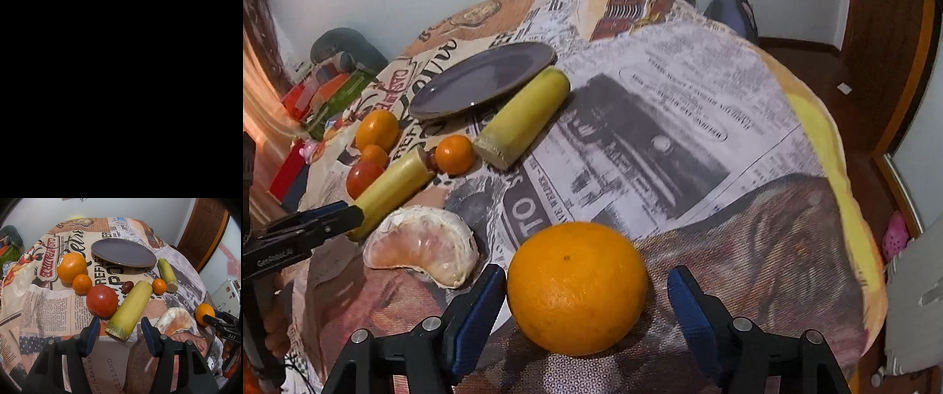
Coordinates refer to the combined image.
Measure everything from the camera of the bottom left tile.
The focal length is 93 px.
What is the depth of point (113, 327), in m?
0.109
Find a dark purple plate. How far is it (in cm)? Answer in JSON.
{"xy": [123, 253], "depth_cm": 25.4}
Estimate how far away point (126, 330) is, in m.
0.109
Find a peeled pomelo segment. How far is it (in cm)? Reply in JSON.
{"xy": [175, 320], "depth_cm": 13.4}
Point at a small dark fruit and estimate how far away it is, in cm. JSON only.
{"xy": [127, 287], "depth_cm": 17.0}
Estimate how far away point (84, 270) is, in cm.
16.9
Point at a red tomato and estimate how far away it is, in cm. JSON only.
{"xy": [102, 300], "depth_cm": 12.0}
